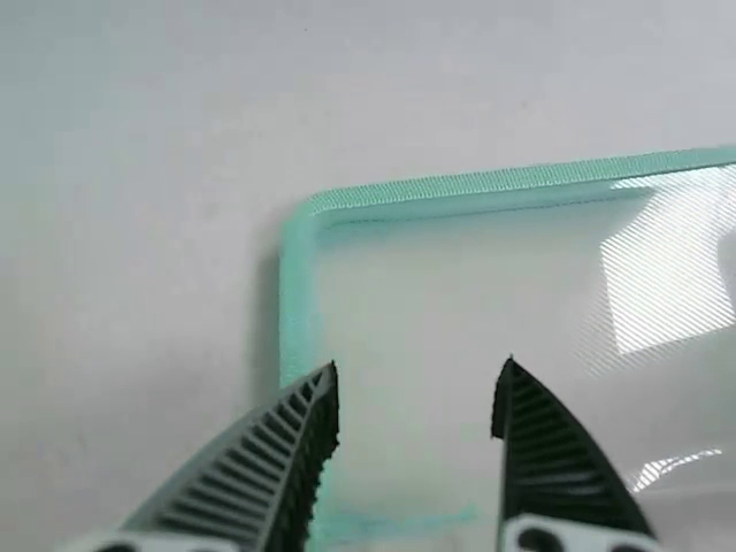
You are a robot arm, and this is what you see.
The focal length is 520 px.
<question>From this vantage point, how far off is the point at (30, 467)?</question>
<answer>179 mm</answer>
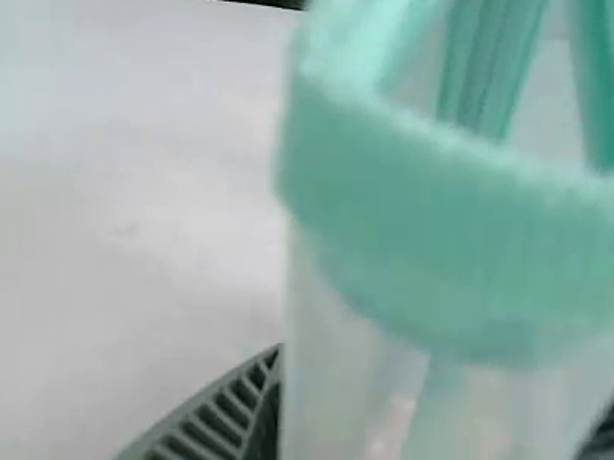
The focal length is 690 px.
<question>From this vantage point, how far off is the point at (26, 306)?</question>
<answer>264 mm</answer>
